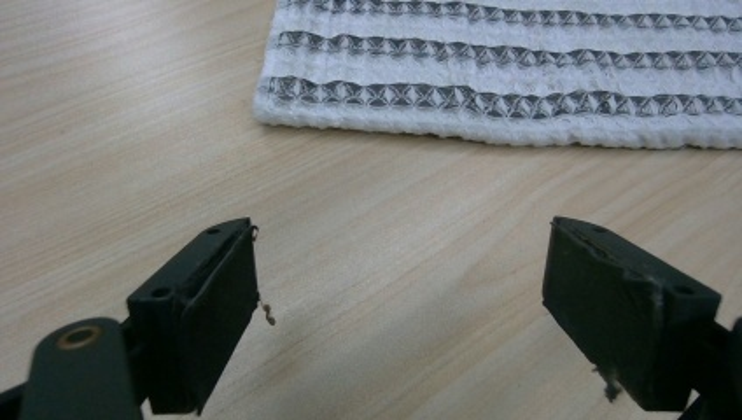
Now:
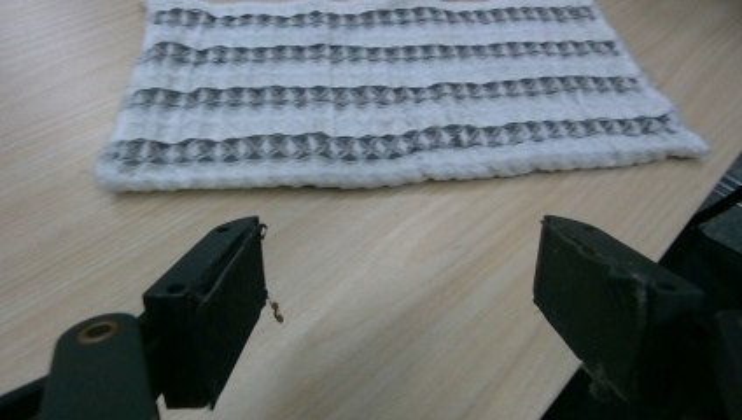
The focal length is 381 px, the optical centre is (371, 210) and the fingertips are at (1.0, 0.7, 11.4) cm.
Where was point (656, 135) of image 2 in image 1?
out of view
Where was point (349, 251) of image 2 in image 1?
[498, 202]
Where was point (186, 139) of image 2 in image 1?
[332, 81]
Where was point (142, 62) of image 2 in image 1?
[284, 6]
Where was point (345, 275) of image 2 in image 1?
[495, 225]
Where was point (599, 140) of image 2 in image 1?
out of view
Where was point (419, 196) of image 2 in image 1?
[562, 159]
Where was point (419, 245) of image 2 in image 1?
[567, 205]
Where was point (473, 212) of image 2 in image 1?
[619, 181]
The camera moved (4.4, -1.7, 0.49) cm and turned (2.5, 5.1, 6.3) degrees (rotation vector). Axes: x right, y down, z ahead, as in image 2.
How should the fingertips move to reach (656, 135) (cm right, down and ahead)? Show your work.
Match in image 1: out of view, so can't triangulate
Depth ≈ 18.4 cm
Right of the camera ≈ 13.9 cm
Down from the camera ≈ -3.7 cm
From the fingertips = (right, down, depth) - fingertips = (13.9, -3.7, 18.4) - (1.0, 0.7, 11.4) = (12.9, -4.4, 7.0) cm
Would closing now pinch that exact spot? no
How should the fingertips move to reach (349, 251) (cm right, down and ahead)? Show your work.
Match in image 1: (498, 202)
Lens distortion: small
Without the rotation = (498, 202) rotated by (-2.5, -5.1, -6.3) degrees = (461, 207)
Disparity in x = 461 - 349 = 112 px
Pixels from centre = 461 - 371 = 90 px
Depth = (focal length * move right - pixels from centre * move ahead) / disparity = (381 * 4.4 - 90 * 0.49) / 112 = (1676.4 - 44.1) / 112 = 1632.3 / 112 = 14.6 cm
Right of the camera = (x - centre x) * depth / focal length = (349 - 371) * 14.6 / 381 = -0.8 cm
Down from the camera = (y - centre y) * depth / focal length = (251 - 210) * 14.6 / 381 = 1.6 cm
From the fingertips = (right, down, depth) - fingertips = (-0.8, 1.6, 14.6) - (1.0, 0.7, 11.4) = (-1.8, 0.9, 3.2) cm
Would closing now pinch that exact spot? no
